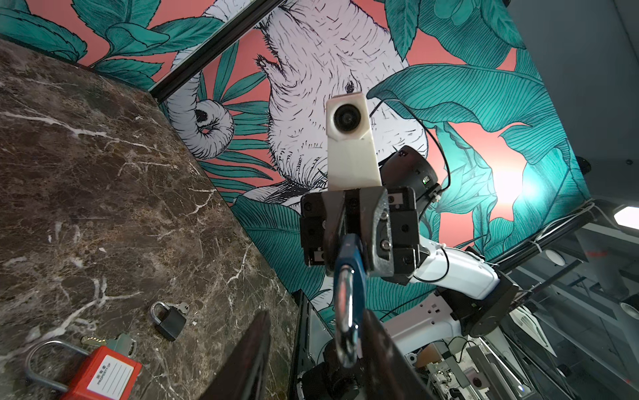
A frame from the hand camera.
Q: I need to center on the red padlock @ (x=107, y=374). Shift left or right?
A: left
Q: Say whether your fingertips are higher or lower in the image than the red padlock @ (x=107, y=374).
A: higher
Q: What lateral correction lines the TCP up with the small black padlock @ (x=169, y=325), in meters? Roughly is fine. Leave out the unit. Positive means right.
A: -0.19
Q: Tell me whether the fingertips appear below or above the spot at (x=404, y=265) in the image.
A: below
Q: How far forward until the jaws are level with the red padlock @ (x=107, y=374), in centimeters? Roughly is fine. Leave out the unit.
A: 6
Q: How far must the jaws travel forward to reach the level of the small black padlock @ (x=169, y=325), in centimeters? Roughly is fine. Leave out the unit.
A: 13
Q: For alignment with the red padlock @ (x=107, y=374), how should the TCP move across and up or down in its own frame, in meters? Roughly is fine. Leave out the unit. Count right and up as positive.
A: [-0.19, -0.15]
